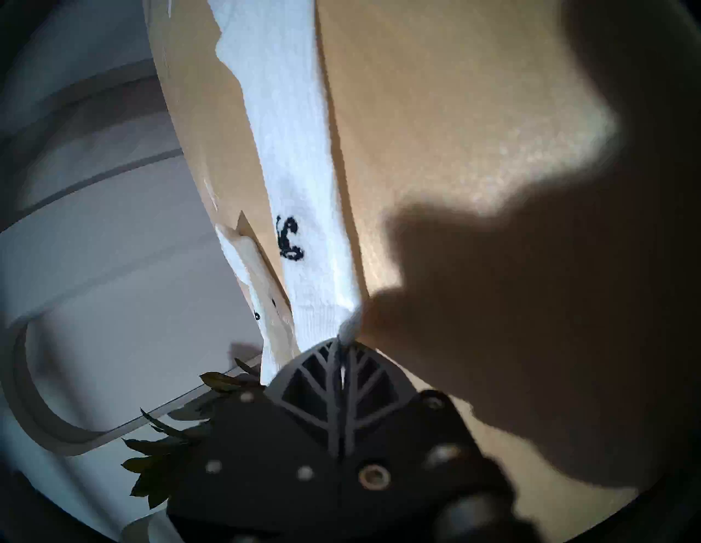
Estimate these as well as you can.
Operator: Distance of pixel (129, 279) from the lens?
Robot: 138.5 cm.
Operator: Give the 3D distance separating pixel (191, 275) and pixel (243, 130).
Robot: 164.5 cm.
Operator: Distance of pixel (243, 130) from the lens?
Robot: 14.9 cm.
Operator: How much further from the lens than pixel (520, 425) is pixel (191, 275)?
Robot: 147.4 cm.
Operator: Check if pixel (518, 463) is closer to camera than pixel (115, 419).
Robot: Yes.
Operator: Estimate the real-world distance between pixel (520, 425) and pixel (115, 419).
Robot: 198.2 cm.
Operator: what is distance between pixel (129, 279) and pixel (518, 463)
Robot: 184.2 cm.
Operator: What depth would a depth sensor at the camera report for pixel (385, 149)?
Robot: 7.0 cm.
